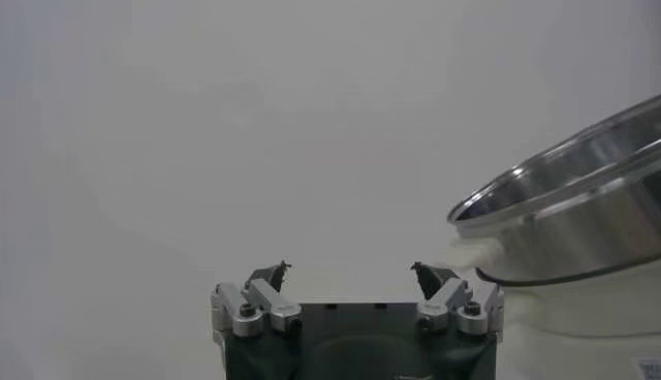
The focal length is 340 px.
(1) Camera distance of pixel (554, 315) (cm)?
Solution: 30.4
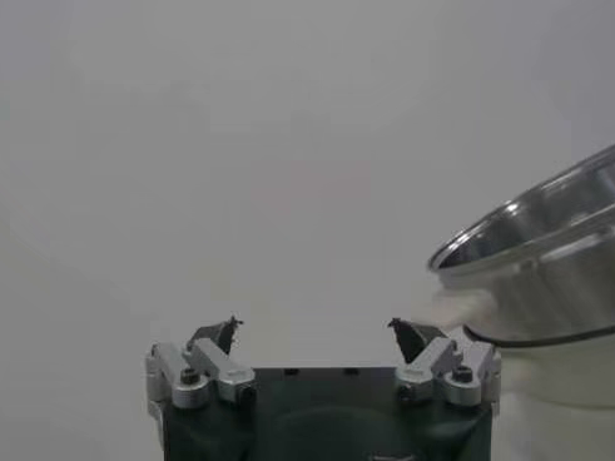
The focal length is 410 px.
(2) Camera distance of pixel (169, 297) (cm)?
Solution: 58.9
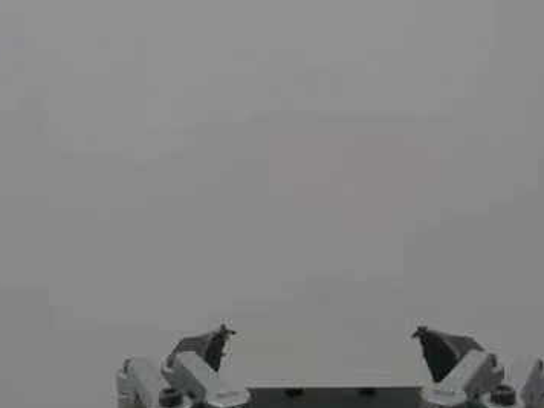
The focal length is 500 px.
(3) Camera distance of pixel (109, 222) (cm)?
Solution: 60.7
